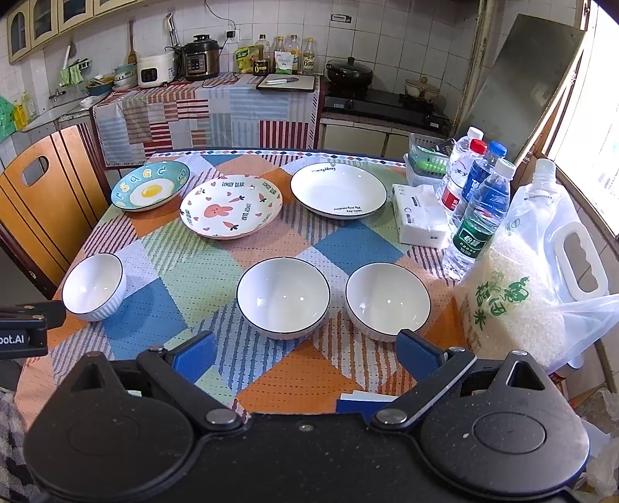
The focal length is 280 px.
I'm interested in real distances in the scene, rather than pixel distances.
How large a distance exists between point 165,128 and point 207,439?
66.17 inches

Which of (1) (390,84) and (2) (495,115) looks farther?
(1) (390,84)

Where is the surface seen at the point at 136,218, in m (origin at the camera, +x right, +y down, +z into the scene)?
(-0.359, -0.107, 0.534)

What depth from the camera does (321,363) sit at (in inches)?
14.30

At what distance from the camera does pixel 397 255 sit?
49.8cm

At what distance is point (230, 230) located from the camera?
0.506m

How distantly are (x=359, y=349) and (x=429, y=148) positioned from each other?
541 mm

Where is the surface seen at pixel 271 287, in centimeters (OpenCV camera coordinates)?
(-4.7, 2.7, 40.6)

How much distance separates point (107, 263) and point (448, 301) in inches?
22.14

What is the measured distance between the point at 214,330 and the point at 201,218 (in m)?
0.244

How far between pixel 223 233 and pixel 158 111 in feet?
4.125

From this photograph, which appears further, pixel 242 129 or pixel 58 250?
pixel 242 129

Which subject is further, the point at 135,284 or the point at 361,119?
the point at 361,119

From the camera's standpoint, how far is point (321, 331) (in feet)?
1.295

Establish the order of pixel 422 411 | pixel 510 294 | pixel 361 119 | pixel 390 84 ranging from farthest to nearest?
pixel 390 84 > pixel 361 119 > pixel 510 294 > pixel 422 411

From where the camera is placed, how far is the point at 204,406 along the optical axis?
0.060 metres

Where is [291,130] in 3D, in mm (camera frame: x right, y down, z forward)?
(-67, -702, 1356)

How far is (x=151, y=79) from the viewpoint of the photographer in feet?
4.007

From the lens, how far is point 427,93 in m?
1.266

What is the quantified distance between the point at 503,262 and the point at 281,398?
32.9 centimetres

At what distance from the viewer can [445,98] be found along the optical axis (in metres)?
1.374

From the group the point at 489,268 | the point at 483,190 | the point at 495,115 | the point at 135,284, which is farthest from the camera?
the point at 495,115

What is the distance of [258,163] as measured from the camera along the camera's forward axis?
0.686 m
